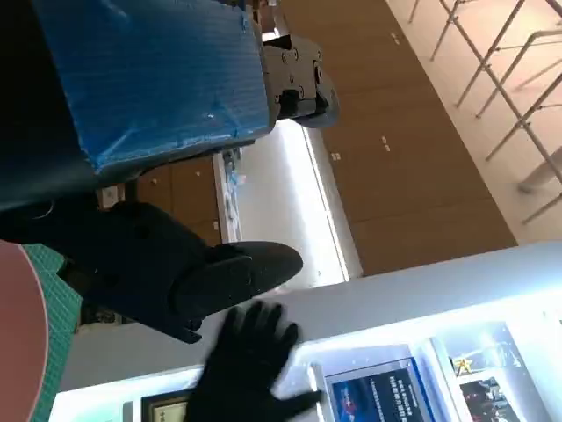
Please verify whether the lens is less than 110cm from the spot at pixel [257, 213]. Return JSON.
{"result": false}
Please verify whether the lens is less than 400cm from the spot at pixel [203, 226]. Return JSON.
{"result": true}
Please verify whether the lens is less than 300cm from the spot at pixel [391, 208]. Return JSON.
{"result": true}
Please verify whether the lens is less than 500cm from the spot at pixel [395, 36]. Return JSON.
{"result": true}
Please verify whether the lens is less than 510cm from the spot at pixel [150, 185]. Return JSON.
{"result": true}
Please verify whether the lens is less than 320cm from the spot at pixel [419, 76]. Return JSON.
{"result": true}
